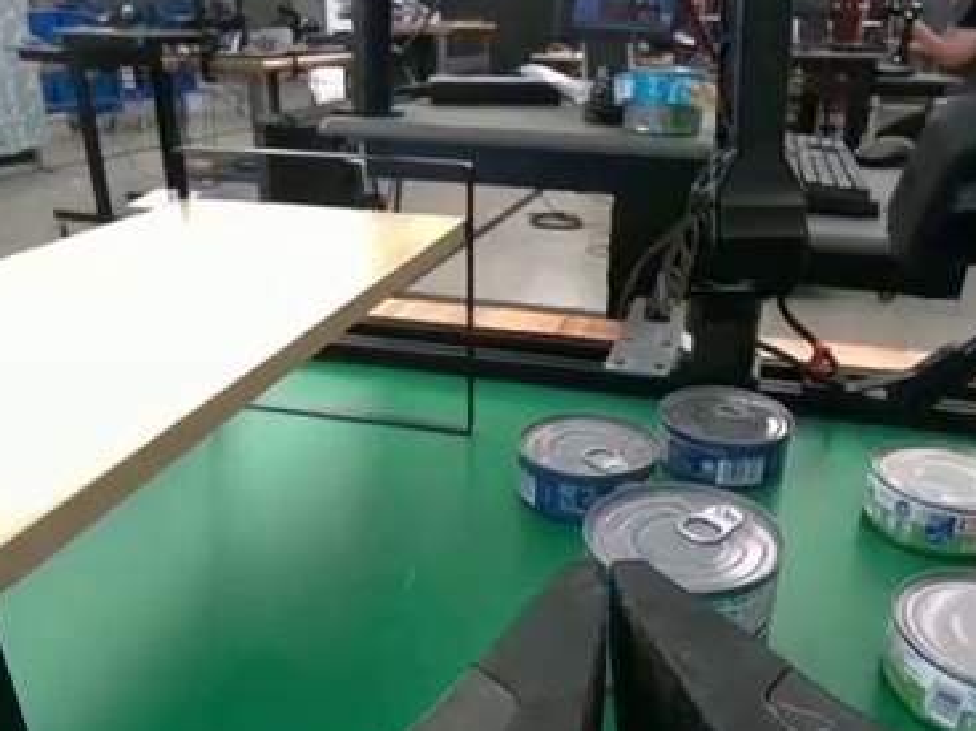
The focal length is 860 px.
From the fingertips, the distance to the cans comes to 26 cm.
